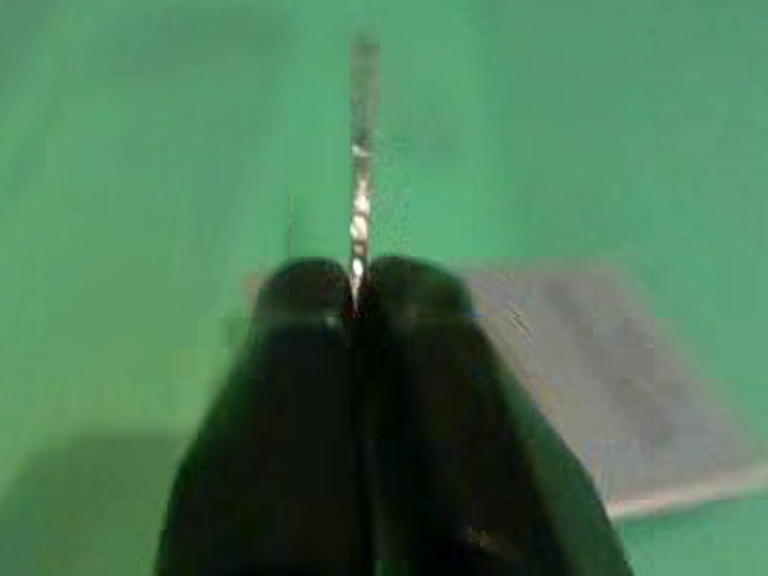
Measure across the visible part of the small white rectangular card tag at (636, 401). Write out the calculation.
Real size ≈ 5.7 cm
Opposite edges: (540, 260), (705, 502)
Size in the image = sqrt((705 - 540)^2 + (502 - 260)^2) = 293 px
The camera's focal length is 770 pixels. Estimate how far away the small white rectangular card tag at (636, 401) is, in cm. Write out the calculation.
Distance from the camera = focal length * real size / size in the image = 770 * 5.7 / 293 = 15.0 cm
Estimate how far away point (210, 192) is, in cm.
18.9
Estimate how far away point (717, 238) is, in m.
0.18
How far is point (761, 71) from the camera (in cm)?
22.0
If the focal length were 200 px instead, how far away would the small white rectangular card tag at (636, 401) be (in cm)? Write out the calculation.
Distance from the camera = focal length * real size / size in the image = 200 * 5.7 / 293 = 3.9 cm
